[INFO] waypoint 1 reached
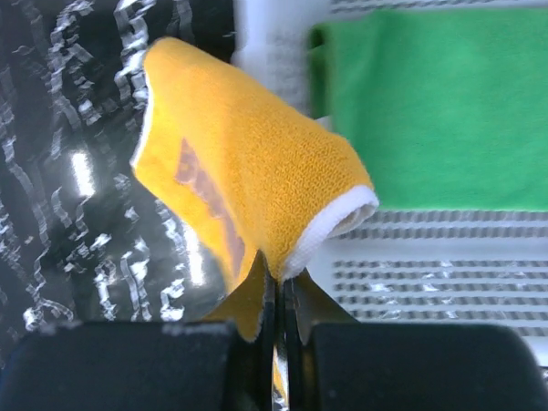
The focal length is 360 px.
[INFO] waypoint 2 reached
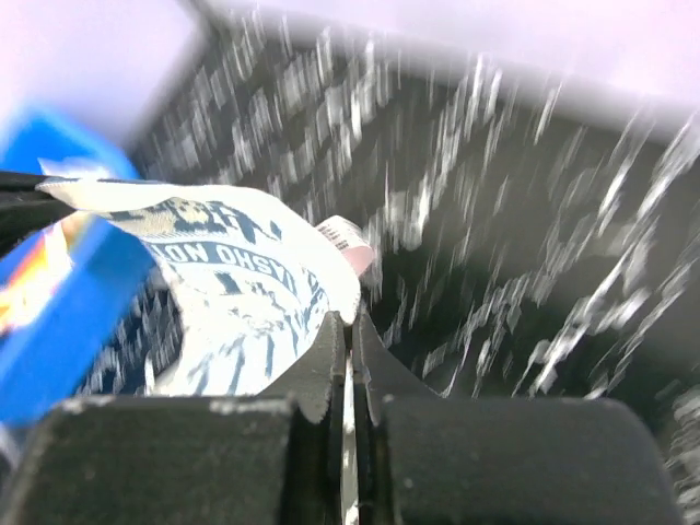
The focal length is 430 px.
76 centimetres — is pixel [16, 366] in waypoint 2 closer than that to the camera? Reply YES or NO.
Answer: YES
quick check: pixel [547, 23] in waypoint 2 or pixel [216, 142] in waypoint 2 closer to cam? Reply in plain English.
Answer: I'd say pixel [547, 23] in waypoint 2.
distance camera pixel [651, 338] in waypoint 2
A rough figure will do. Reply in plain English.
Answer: Around 37 centimetres.
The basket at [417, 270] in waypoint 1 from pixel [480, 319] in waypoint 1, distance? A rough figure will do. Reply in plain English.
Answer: 8 centimetres
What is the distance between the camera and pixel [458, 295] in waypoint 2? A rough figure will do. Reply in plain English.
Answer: Roughly 44 centimetres.
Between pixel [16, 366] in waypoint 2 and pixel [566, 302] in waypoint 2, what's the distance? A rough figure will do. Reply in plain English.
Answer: My estimate is 60 centimetres.
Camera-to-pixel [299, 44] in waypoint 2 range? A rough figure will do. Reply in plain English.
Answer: It's about 66 centimetres away.
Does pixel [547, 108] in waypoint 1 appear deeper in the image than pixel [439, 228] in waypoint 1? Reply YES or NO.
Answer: NO
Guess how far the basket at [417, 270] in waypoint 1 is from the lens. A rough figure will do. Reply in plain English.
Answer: Close to 33 centimetres.
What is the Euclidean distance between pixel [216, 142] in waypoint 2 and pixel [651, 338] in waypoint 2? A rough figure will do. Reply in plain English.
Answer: About 61 centimetres, straight-line.
